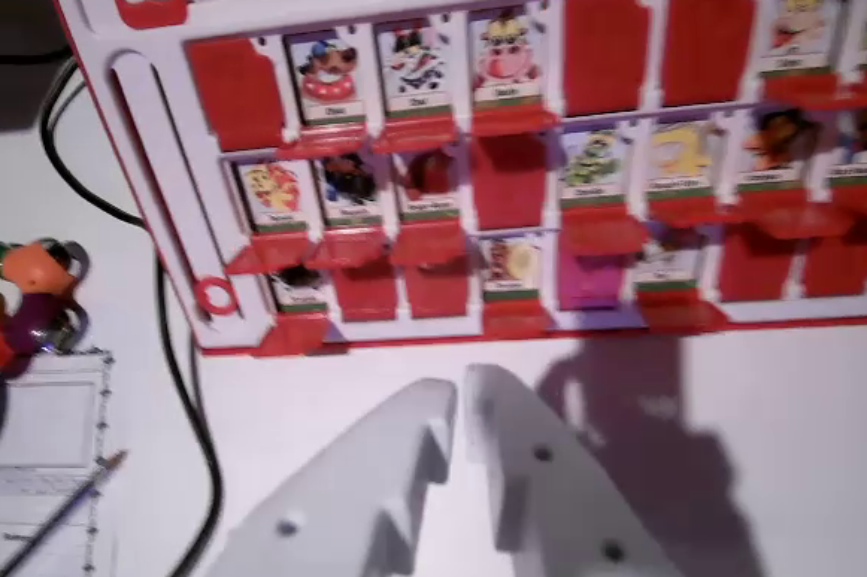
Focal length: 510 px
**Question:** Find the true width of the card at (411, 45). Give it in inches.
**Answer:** 0.9

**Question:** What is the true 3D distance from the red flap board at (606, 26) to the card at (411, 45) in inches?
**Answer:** 2.5

